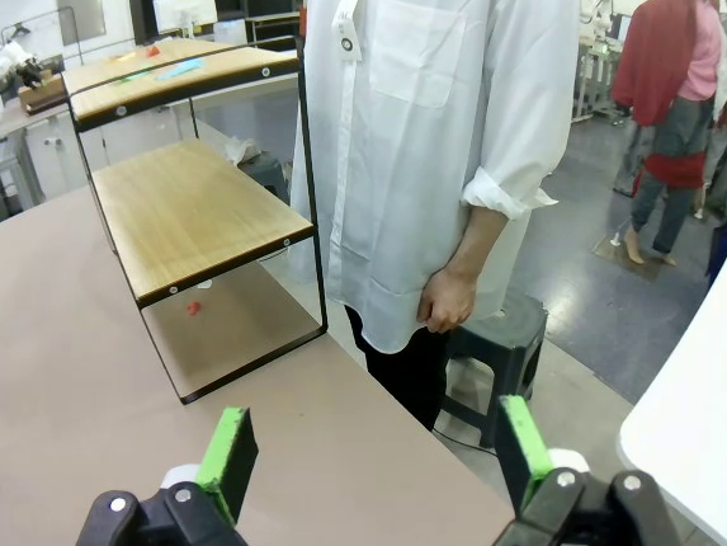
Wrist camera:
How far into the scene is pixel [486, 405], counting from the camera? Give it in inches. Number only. 53.7
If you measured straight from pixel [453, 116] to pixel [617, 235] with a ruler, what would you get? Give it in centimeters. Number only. 208.5
